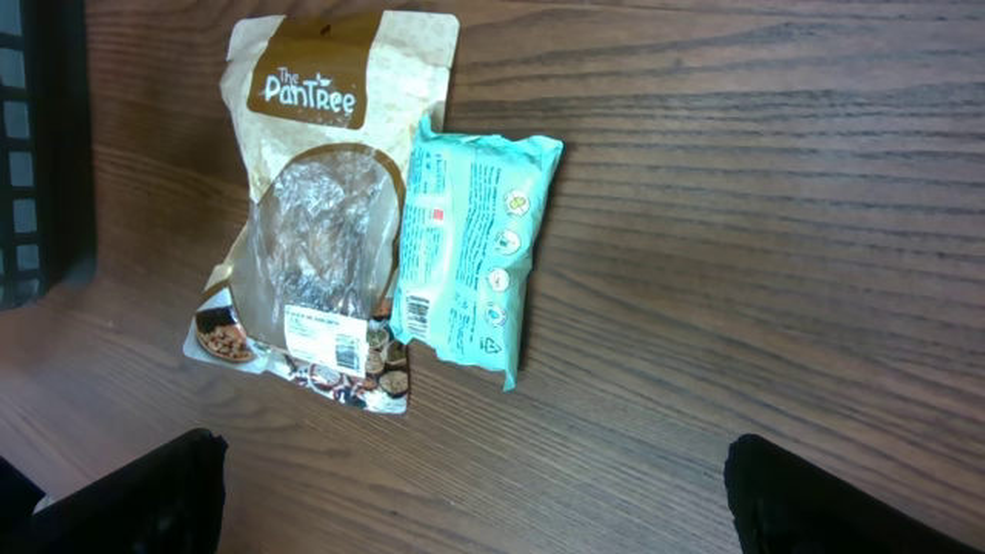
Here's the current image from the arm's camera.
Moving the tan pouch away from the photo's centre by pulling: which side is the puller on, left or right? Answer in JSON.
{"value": "left"}
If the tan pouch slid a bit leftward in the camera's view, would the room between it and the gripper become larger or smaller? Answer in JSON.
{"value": "larger"}
